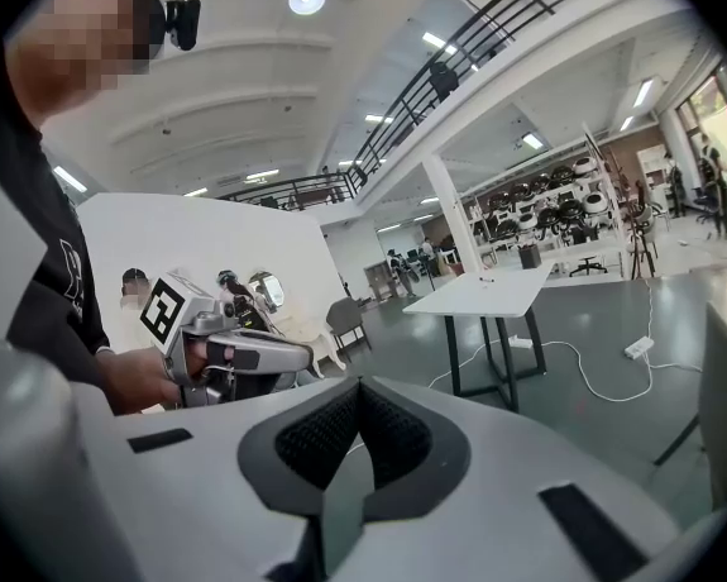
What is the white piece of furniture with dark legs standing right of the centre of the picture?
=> a table
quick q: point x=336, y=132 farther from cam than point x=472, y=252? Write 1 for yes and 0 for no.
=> 1
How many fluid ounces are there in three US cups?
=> There are 24 US fluid ounces in three US cups.
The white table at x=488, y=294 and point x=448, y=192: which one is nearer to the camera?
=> The white table at x=488, y=294
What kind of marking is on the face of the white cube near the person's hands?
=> It has a black and white square marker pattern, like a fiducial tag.
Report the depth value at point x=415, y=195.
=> 5.31 metres
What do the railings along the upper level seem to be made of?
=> They seem to be made of metal painted black.
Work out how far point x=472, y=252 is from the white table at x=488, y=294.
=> 2.25 metres
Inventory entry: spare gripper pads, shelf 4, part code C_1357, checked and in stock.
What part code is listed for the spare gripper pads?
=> The part code listed is C_1357.
